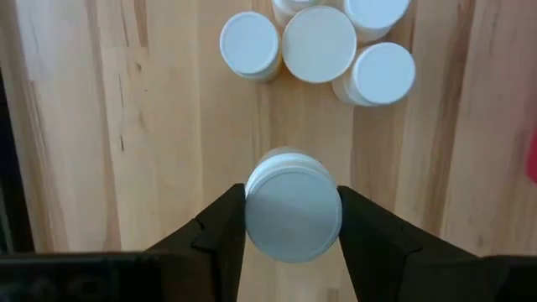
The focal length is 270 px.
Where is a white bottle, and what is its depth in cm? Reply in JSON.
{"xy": [375, 83], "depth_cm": 16.1}
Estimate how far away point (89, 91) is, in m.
0.245
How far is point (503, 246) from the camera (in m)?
0.248
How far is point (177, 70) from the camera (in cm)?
23.7
